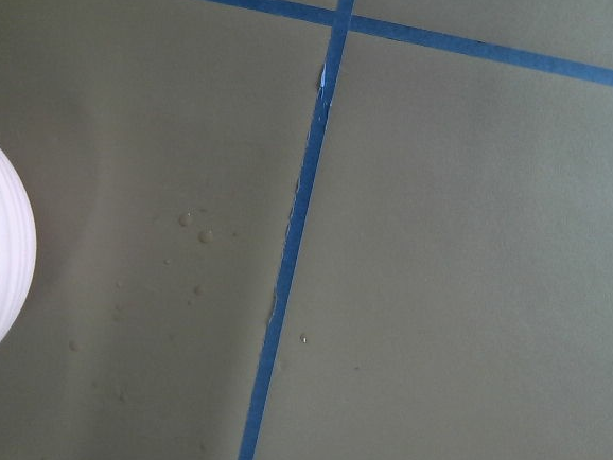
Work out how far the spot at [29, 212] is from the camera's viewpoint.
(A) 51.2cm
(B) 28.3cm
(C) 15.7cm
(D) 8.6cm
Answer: (B)
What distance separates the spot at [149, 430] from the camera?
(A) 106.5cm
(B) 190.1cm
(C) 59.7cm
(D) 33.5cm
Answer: (D)
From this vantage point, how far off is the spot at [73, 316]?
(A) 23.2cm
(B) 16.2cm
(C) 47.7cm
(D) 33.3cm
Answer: (D)
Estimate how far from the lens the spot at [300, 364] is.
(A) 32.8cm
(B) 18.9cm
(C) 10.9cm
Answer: (A)
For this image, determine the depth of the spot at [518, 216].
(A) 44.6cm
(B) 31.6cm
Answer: (B)
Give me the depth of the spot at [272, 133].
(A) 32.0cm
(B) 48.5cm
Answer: (A)
